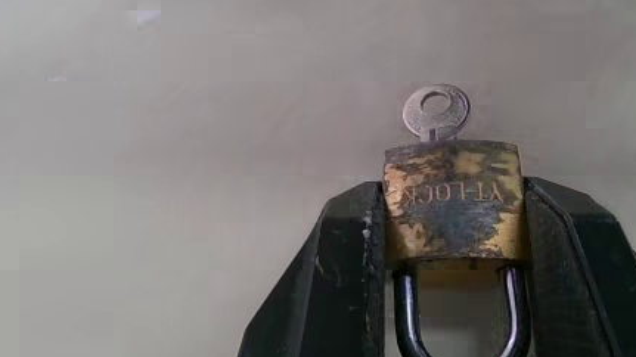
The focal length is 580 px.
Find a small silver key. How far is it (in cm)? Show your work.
Position in the image: (437, 111)
Endpoints: (402, 112), (469, 112)
Size in the image = 469 − 402 = 67 px
Physical size ≈ 1.4 cm
Distance from the camera = focal length × physical size / size in the image = 580 × 1.4 / 67 = 12.1 cm
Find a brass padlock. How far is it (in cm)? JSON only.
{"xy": [455, 204], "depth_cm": 9.2}
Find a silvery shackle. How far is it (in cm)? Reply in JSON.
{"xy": [464, 348], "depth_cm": 9.5}
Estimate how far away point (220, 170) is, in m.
0.115
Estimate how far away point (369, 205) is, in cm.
8.4
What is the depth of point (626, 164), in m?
0.112
